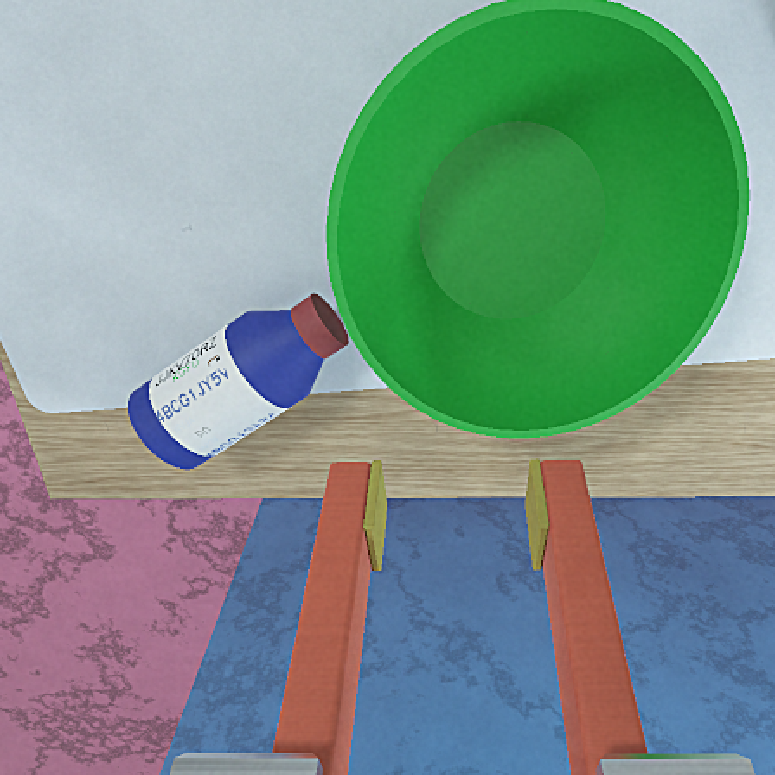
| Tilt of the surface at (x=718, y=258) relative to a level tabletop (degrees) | 80 |
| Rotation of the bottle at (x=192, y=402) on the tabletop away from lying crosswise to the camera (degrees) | 35 |
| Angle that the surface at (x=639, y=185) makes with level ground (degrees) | 53 |
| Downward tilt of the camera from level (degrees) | 66 |
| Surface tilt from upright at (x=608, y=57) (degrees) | 24 |
